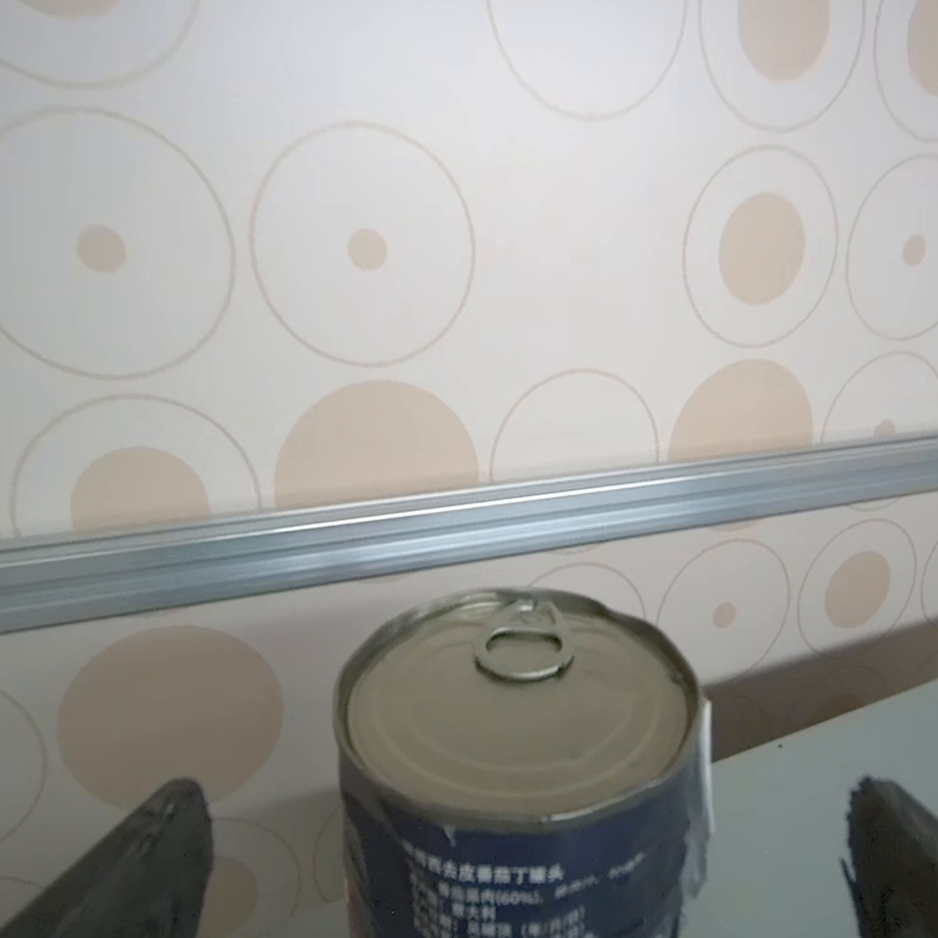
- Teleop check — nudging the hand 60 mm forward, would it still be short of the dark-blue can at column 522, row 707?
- no
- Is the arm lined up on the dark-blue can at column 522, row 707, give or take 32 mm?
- yes
